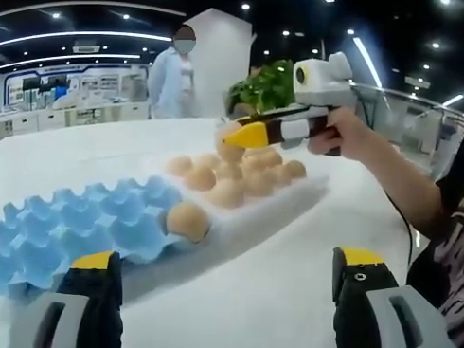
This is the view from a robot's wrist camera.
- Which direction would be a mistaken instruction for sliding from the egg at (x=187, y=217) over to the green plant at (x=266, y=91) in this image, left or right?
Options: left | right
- left
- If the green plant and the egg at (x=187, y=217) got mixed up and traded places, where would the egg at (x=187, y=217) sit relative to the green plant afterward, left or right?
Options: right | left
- right
